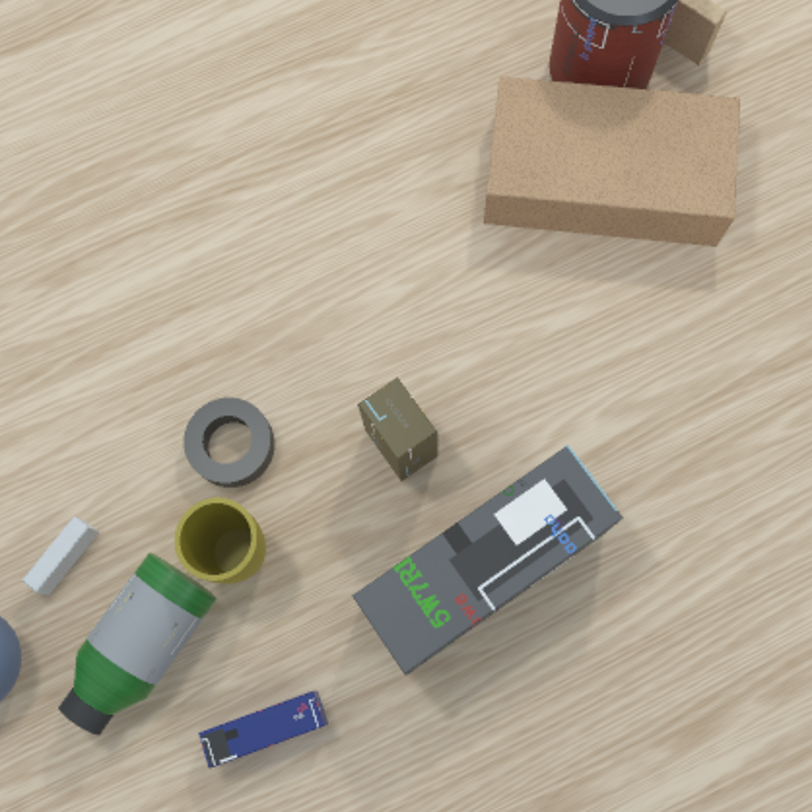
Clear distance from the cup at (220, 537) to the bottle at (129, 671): 0.007 m
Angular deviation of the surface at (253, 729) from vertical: 90 deg
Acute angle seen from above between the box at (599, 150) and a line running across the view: 7 deg
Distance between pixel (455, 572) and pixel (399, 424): 0.093 m
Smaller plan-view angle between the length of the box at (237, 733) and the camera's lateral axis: 20 deg
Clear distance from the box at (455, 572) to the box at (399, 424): 0.051 m
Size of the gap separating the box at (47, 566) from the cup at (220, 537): 0.072 m
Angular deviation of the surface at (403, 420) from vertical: 90 deg
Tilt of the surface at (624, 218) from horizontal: 90 deg
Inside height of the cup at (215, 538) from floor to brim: 0.068 m
